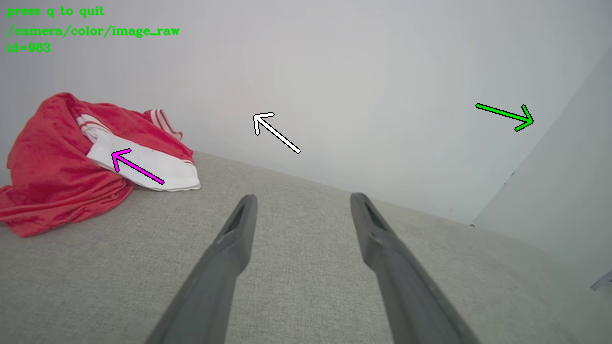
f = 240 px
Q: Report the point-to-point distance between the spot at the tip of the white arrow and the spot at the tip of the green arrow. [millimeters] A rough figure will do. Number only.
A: 719
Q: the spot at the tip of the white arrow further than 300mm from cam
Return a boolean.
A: True
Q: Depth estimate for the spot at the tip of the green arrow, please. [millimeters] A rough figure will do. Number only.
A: 594
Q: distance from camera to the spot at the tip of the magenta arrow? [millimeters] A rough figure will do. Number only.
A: 267
